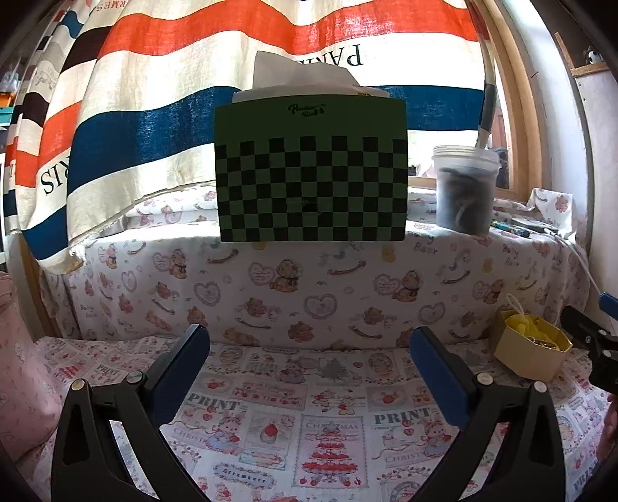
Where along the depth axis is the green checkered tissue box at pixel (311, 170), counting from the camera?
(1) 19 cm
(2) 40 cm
1
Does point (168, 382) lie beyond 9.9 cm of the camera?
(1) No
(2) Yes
1
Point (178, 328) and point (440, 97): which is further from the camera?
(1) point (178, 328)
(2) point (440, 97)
1
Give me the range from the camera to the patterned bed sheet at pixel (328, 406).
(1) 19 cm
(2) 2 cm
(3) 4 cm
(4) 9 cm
1
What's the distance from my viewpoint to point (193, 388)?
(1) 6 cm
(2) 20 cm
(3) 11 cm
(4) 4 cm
2
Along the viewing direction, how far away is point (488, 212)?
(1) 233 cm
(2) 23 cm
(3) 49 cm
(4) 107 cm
2
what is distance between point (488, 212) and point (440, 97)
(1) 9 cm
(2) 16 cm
2
